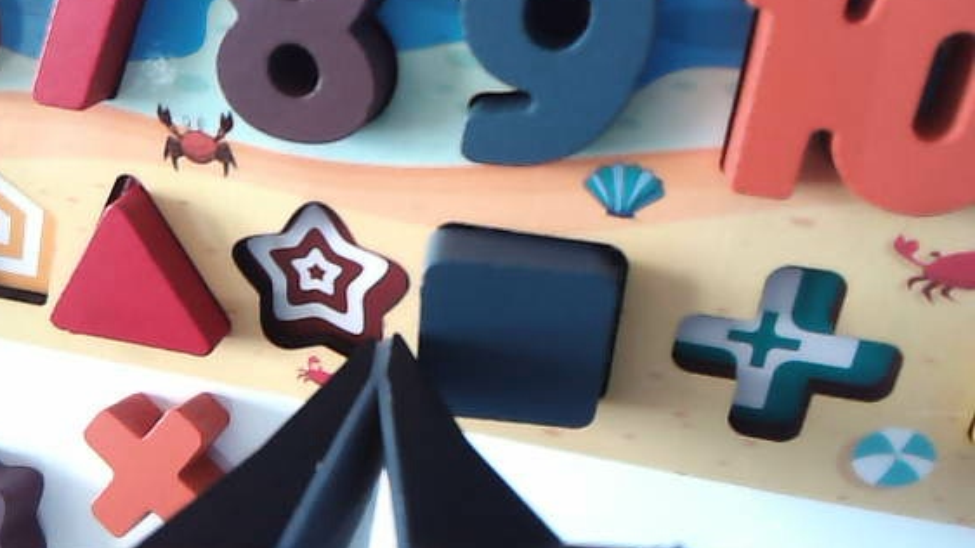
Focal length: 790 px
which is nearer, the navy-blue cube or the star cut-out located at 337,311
navy-blue cube
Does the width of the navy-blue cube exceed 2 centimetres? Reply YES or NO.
YES
